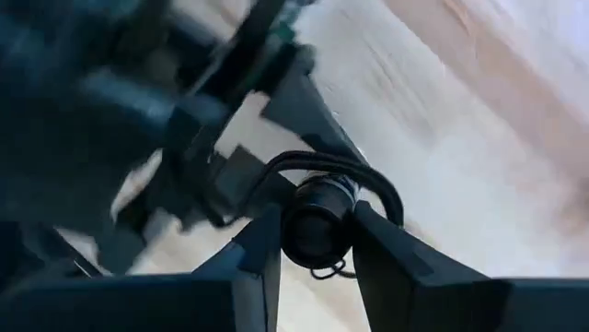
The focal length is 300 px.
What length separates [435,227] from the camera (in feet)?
0.643

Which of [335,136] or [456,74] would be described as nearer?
[335,136]

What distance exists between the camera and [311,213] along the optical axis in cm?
9.2

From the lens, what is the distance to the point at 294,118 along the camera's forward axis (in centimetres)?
13.2

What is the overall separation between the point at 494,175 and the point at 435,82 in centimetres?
6.7

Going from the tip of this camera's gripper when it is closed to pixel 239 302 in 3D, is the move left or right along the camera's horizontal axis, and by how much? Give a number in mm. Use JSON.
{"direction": "left", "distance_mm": 19}

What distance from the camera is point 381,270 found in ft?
0.238

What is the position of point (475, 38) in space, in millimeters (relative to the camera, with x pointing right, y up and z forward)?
(103, 73, 167)

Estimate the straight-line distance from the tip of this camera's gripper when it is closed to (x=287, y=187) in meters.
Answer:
0.045

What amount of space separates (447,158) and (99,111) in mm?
182

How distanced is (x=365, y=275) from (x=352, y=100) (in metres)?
0.130

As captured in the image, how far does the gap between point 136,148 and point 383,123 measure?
150 mm

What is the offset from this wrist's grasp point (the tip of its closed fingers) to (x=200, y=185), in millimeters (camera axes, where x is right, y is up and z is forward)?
(-54, 10, 29)

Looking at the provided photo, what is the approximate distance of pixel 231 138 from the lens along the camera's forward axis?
21.6 cm

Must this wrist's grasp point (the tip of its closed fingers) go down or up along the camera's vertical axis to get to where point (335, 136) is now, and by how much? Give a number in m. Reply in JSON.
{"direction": "up", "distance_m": 0.033}

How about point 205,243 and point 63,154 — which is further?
point 205,243

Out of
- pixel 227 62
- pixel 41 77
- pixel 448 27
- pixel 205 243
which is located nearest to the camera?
pixel 41 77

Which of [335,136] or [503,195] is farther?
[503,195]

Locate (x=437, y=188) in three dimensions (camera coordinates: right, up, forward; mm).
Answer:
(92, -14, 190)

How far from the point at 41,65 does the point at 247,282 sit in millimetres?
65

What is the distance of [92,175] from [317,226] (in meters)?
0.065

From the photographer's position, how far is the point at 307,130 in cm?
13.7

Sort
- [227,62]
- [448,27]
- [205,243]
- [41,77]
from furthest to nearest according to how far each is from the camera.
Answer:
[205,243]
[448,27]
[227,62]
[41,77]

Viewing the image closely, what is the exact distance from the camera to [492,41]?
0.165m

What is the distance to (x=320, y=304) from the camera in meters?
0.233

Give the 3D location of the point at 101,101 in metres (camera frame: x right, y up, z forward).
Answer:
(-0.046, 0.016, 0.071)

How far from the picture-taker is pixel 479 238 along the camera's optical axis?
191 mm
